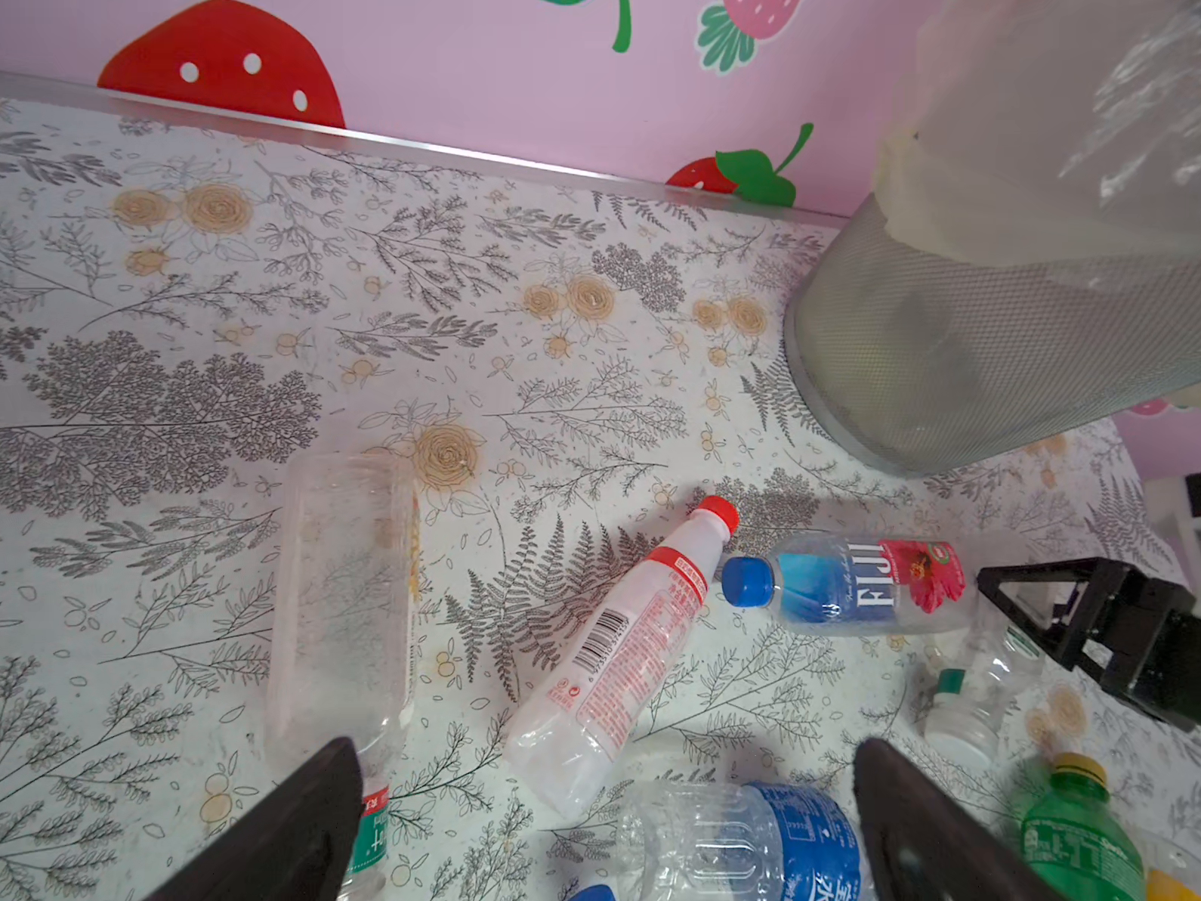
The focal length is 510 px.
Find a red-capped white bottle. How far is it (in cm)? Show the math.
Position in the image: (629, 652)
Endpoints: (531, 792), (710, 497)
Span in pixels = √((710 - 531)² + (792 - 497)²) = 345 px
Actual span ≈ 19.4 cm
Distance = focal length × actual span / span in pixels = 510 × 19.4 / 345 = 28.7 cm
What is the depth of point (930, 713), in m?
0.367
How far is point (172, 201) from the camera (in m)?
0.337
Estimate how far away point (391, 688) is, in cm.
28.2
